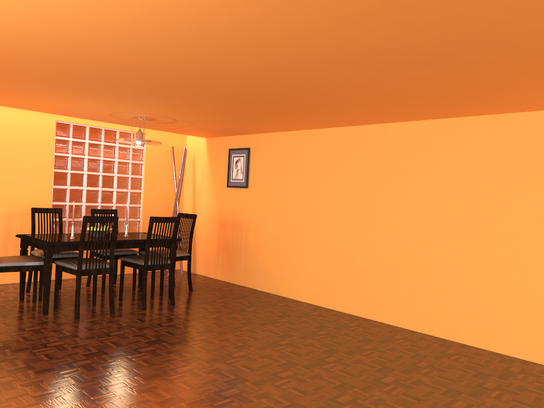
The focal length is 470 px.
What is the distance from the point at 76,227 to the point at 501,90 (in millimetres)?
4418

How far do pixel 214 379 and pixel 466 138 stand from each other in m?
2.51

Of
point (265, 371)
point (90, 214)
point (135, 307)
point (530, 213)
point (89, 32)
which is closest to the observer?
point (89, 32)

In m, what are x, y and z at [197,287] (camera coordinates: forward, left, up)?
(5.10, 0.81, -0.91)

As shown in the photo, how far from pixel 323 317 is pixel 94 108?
2.72 m

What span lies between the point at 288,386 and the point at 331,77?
172 centimetres

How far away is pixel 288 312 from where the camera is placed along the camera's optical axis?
13.8ft

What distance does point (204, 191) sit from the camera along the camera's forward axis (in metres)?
5.90

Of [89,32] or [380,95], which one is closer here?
[89,32]

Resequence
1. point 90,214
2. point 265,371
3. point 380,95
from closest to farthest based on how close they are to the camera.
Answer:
point 265,371 → point 380,95 → point 90,214

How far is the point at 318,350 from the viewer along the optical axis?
3196 mm

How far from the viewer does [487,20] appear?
1729mm

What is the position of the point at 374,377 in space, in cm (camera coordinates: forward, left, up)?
(277, -60, -102)

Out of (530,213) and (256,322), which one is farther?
(256,322)

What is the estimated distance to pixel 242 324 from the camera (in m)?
3.75

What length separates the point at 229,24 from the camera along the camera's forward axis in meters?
1.90

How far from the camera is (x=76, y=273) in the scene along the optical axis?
3681 mm

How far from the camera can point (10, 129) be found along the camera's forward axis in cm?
472

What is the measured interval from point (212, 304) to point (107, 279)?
1580mm

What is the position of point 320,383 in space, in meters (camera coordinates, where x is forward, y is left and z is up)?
(2.63, -0.27, -1.00)

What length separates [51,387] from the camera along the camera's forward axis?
2.39m

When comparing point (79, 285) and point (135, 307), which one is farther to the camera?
point (135, 307)

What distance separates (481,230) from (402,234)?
65 cm
